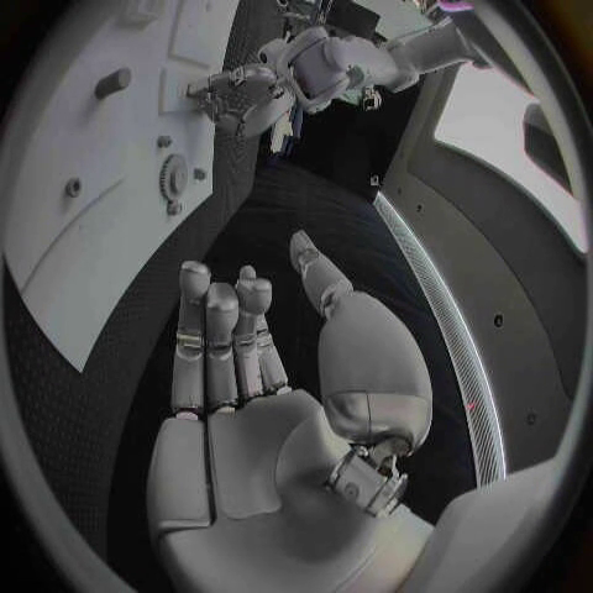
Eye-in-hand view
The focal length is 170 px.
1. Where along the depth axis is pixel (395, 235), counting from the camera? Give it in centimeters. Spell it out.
Two hundred twenty-two centimetres
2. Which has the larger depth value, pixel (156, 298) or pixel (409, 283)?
Pixel (409, 283)
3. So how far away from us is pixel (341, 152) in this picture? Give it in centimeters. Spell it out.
Two hundred forty-two centimetres
